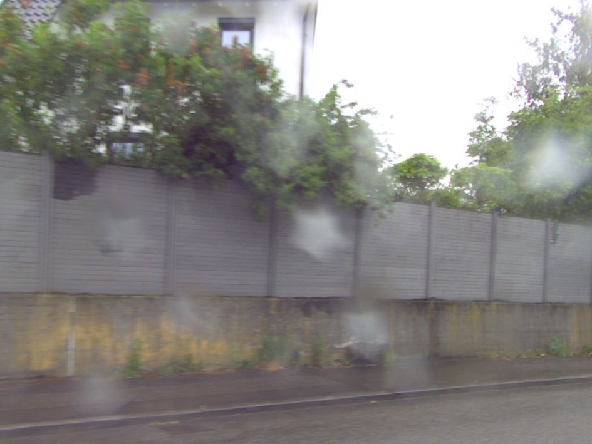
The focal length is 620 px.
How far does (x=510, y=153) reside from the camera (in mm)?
16603

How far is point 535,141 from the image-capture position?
15.8 m

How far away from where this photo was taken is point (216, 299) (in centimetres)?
938

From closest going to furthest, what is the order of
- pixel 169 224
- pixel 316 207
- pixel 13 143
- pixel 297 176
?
pixel 13 143 → pixel 169 224 → pixel 297 176 → pixel 316 207

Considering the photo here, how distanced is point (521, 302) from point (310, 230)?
235 inches

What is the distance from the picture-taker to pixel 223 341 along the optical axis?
940cm

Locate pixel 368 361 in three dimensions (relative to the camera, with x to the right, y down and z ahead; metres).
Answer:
(1.25, 2.40, 11.28)

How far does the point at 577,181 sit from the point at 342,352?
26.8 ft

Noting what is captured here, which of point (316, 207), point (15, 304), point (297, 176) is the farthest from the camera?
point (316, 207)

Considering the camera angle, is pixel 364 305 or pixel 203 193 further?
pixel 364 305

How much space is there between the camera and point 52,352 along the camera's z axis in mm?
7625

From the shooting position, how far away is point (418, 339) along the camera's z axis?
1227cm

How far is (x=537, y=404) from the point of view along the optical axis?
8689 mm

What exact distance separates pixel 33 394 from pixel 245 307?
3.60 m

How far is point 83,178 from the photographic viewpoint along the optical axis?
8.23 meters

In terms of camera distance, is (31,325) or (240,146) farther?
(240,146)

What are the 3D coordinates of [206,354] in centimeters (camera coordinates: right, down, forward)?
(-135, 193, 920)

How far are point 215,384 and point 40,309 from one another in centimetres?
254

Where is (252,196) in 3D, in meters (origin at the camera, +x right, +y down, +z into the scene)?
(-0.70, -0.38, 9.81)

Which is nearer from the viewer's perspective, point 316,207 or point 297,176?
point 297,176

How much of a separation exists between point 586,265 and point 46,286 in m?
13.2

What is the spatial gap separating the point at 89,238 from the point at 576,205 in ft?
41.1

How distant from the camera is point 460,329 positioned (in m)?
13.0
